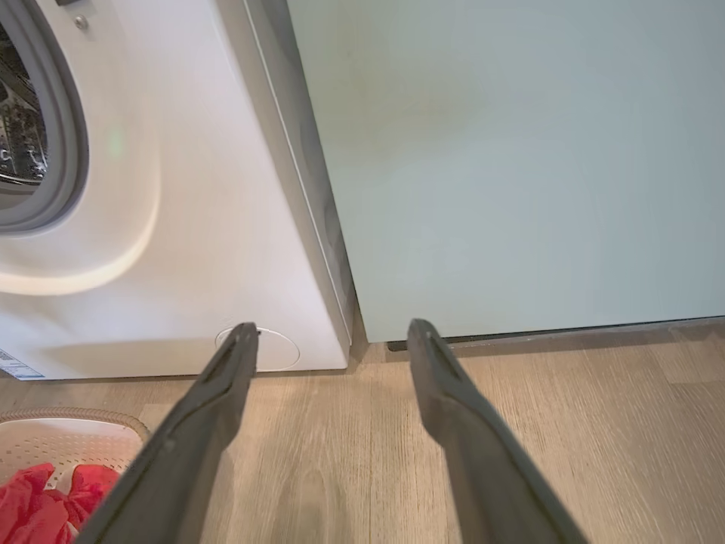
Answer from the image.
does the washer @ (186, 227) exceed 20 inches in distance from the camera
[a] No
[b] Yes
a

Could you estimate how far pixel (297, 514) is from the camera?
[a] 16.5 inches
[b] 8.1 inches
a

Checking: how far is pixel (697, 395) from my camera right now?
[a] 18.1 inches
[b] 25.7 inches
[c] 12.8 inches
a

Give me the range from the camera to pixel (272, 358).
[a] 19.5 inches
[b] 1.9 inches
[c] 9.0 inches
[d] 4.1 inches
a

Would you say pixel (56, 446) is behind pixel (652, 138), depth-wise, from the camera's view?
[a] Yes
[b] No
a

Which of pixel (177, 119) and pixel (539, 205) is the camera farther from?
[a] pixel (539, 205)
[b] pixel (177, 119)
a

